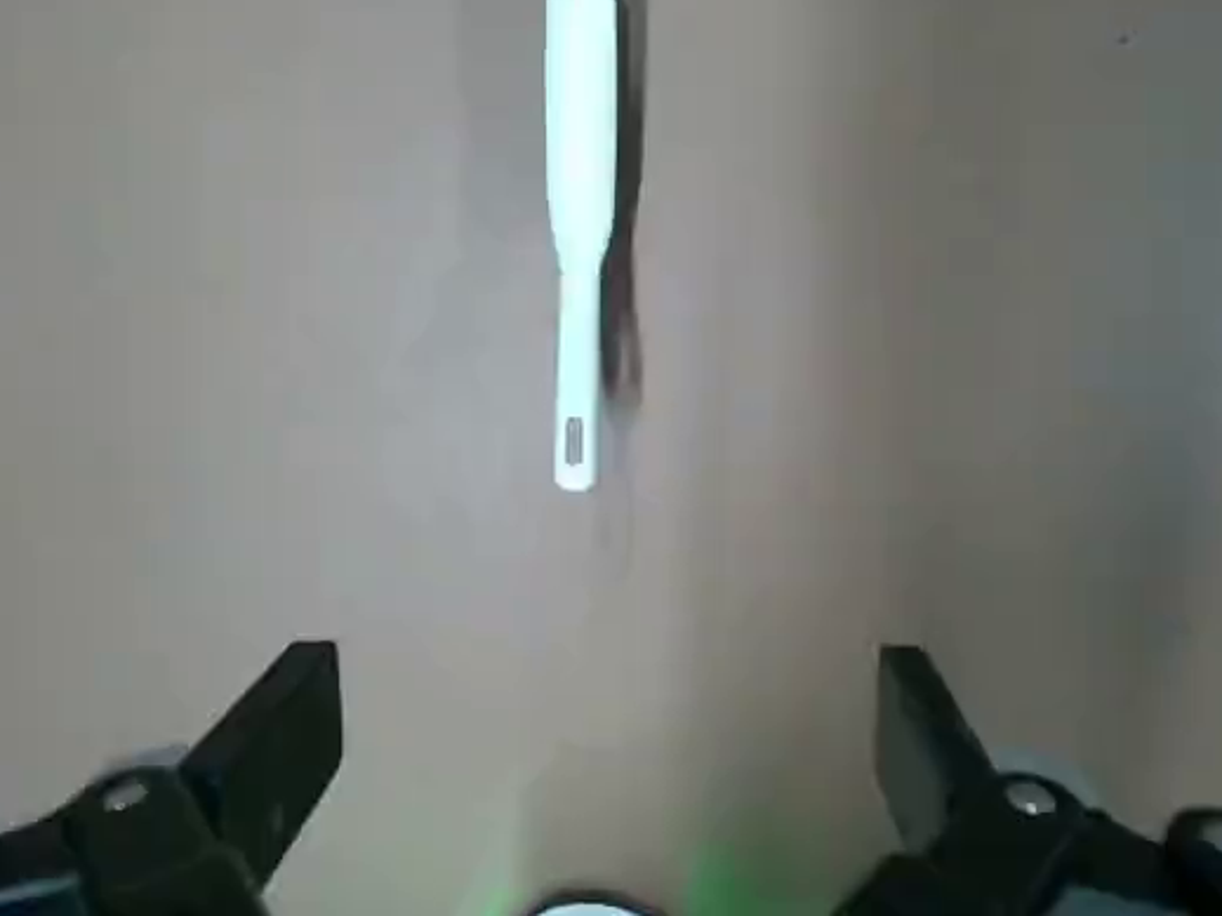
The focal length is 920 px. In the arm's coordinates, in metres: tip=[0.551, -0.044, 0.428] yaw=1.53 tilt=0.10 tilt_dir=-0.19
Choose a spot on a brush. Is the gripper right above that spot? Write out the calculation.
Brush: at (580, 234)
Going straight down, the gripper lands at: (671, 295)
Offset right in the image ≈ -0.050 m
Offset up in the image ≈ 0.042 m
Image right, in the arm's axes = (cos(yaw), sin(yaw)) = (cos(1.53), sin(1.53)) = (0.041, 0.999)
Image up, in the arm's axes = (-sin(yaw), cos(yaw)) = (-0.999, 0.041)
Move = offset right * image right + offset up * image up = -0.050 * (0.041, 0.999) + 0.042 * (-0.999, 0.041) = (-0.044, -0.048) m
Target = tip + move = (0.551, -0.044) + (-0.044, -0.048) = (0.507, -0.092) m
Distance to move = sqrt((-0.044)^2 + (-0.048)^2) = 0.065 m
Lined up (within 0.02 m)? 0.065 >= 0.02, so no
